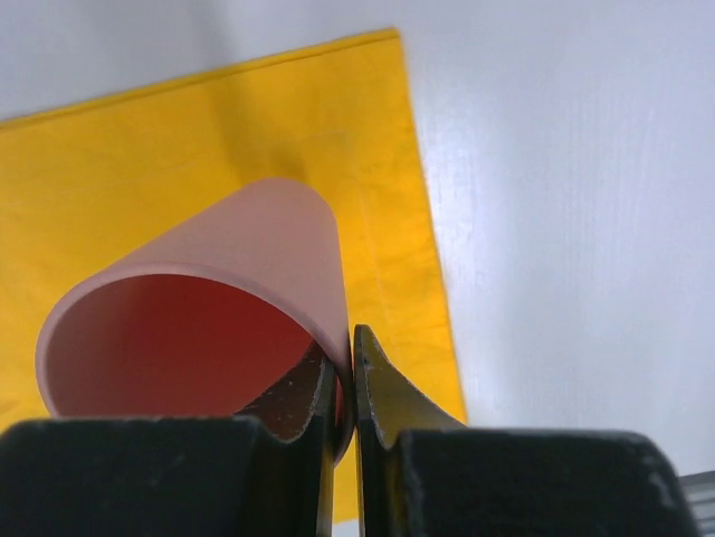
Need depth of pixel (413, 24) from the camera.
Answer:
Pixel (413, 24) sits about 24.4 centimetres away.
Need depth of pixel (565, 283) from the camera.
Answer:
Pixel (565, 283) sits about 32.0 centimetres away.
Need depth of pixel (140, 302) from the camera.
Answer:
Pixel (140, 302) sits about 15.9 centimetres away.
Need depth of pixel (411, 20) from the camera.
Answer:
Pixel (411, 20) sits about 24.3 centimetres away.
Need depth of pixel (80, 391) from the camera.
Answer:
Pixel (80, 391) sits about 12.8 centimetres away.
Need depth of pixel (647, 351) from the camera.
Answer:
Pixel (647, 351) sits about 35.3 centimetres away.
